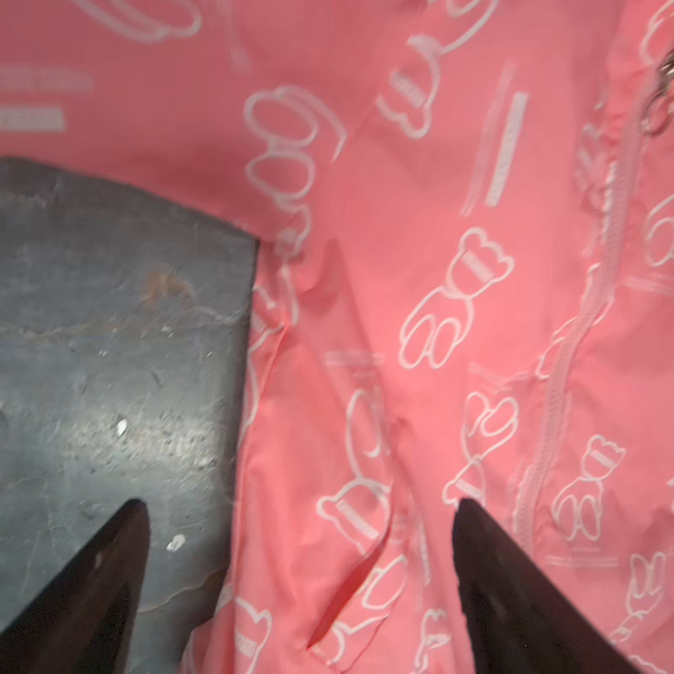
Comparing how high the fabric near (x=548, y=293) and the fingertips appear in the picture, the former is higher.
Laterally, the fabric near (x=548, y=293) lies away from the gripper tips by 5 inches to the right.
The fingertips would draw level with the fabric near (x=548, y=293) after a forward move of 5 inches.
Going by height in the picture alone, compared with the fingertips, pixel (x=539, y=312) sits higher.
